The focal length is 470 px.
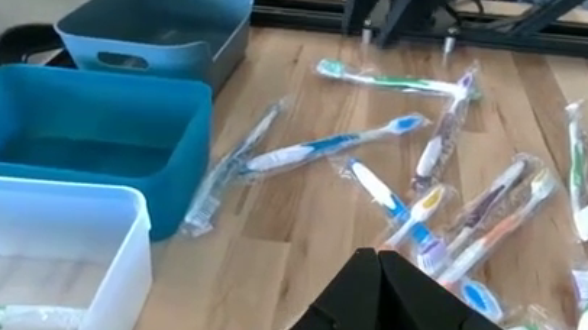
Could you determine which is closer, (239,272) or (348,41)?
(239,272)

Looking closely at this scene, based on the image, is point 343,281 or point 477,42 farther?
point 477,42

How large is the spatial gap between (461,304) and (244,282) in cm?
26.1

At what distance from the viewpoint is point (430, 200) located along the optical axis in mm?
358

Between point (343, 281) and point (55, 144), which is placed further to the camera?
point (55, 144)

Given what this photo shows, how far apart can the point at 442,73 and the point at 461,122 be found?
110 mm

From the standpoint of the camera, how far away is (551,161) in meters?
0.43

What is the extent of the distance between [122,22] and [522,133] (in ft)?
1.49

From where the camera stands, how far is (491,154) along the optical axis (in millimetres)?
435

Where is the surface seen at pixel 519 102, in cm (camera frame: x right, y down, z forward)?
(25.3, -7.1, 51.2)

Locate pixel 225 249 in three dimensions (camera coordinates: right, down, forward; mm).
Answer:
(-49, 62, 345)

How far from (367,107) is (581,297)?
28.1 cm

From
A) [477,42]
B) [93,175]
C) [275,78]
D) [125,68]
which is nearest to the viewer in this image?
[93,175]

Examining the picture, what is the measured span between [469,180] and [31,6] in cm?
329.0

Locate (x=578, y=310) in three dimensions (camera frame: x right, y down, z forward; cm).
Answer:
(19.0, 9.7, 29.1)

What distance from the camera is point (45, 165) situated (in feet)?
1.39

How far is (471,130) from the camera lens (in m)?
0.47

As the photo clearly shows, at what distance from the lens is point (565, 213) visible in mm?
368

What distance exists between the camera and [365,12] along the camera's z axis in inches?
14.61

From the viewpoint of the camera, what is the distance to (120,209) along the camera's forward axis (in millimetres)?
304

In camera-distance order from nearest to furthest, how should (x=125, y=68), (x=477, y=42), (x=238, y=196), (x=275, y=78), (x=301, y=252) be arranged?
1. (x=301, y=252)
2. (x=238, y=196)
3. (x=125, y=68)
4. (x=275, y=78)
5. (x=477, y=42)

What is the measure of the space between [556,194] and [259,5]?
48.9cm

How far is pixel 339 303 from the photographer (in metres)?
0.07
